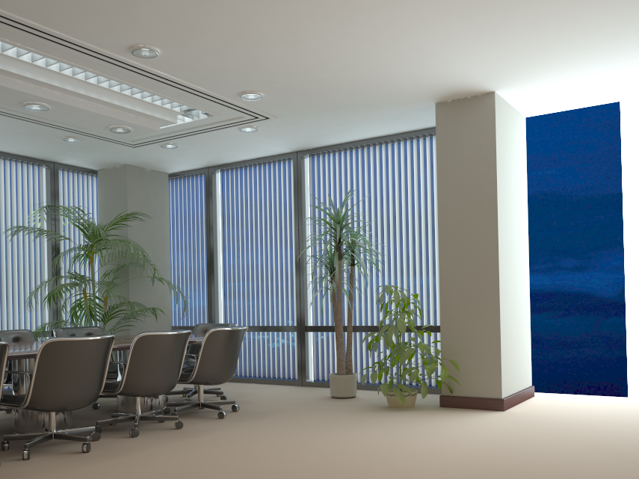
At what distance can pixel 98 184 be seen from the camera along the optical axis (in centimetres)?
943

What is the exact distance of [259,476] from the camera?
12.9ft

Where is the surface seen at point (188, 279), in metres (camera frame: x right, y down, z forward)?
(-1.93, 0.60, 9.67)

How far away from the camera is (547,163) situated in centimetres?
3191

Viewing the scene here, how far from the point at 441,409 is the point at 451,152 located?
2535 millimetres

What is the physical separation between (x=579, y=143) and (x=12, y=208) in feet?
93.7

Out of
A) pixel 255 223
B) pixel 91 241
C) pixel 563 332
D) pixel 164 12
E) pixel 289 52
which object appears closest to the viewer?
pixel 164 12

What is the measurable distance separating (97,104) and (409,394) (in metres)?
4.05

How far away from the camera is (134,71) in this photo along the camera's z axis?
565cm

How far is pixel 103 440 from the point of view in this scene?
5.10m

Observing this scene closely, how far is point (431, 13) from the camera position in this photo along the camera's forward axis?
4.73m

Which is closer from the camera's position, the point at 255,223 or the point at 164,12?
the point at 164,12

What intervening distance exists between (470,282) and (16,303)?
5699mm

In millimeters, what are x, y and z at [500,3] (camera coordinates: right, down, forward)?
(1211, -1573, 4614)

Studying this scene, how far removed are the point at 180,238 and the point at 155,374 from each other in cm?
474

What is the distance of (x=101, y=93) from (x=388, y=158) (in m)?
3.51

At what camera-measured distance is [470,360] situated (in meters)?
6.37

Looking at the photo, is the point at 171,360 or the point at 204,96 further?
the point at 204,96

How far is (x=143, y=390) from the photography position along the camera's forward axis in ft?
17.4

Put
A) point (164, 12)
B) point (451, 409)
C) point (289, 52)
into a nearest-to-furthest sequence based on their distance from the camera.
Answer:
point (164, 12)
point (289, 52)
point (451, 409)

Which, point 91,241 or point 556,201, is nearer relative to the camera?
point 91,241

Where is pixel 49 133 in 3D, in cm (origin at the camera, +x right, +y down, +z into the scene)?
(-303, -119, 749)

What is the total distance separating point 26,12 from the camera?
178 inches
